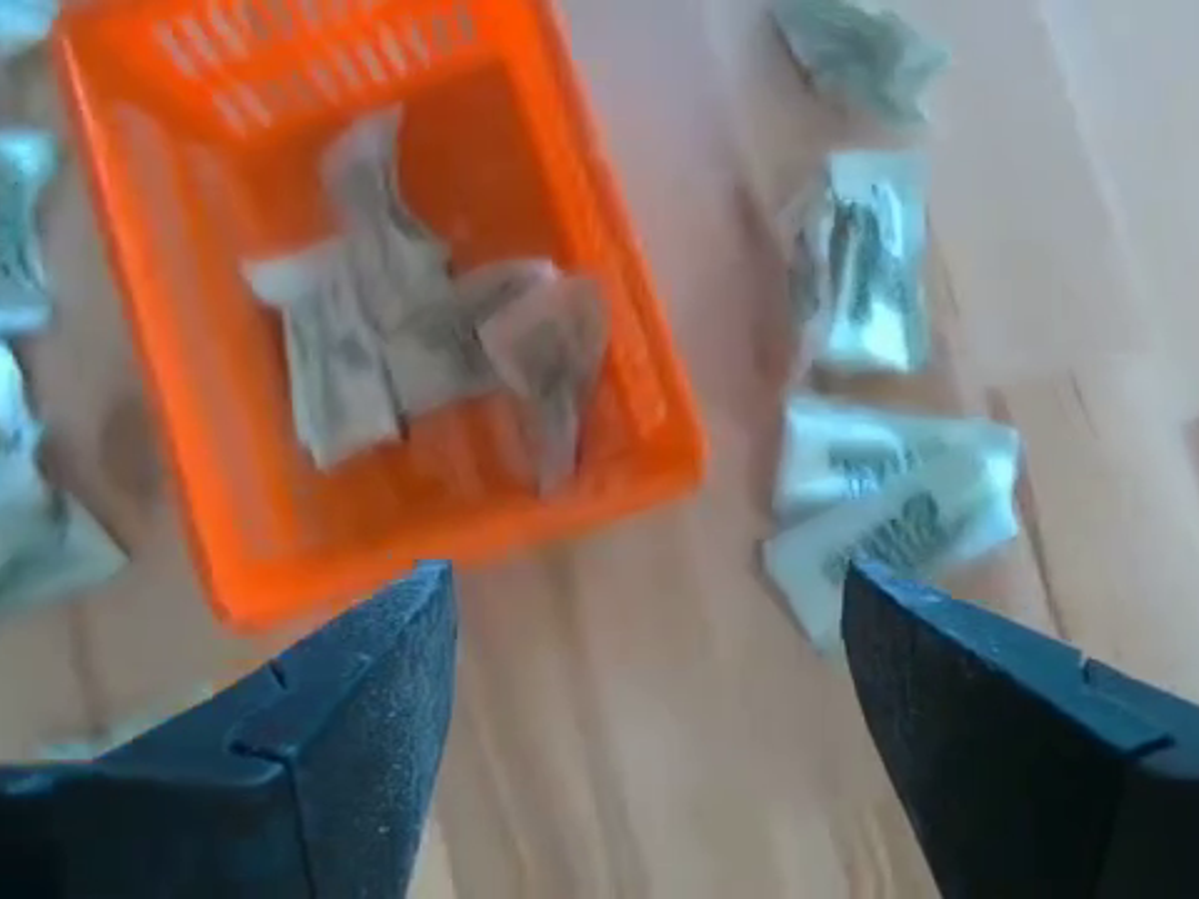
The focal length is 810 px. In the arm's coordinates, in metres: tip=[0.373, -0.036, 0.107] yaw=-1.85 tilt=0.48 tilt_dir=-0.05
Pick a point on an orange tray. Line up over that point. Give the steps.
Orange tray: pixel (213, 86)
Where the gripper would land: (669, 562)
Error right in the picture ≈ -0.119 m
Error up in the picture ≈ 0.126 m
Picture right, in the arm's axes = (cos(yaw), sin(yaw)) = (cos(-1.85), sin(-1.85)) = (-0.276, -0.961)
Picture up, in the arm's axes = (-sin(yaw), cos(yaw)) = (0.961, -0.276)
Move = error right × picture right + error up × picture up = -0.119 × (-0.276, -0.961) + 0.126 × (0.961, -0.276) = (0.154, 0.080) m
Target = tip + move = (0.373, -0.036) + (0.154, 0.080) = (0.527, 0.044) m
Length of the move = √(0.154² + 0.080²) = 0.174 m
Lined up before moving (within 0.02 m)? 0.174 ≥ 0.02, so no
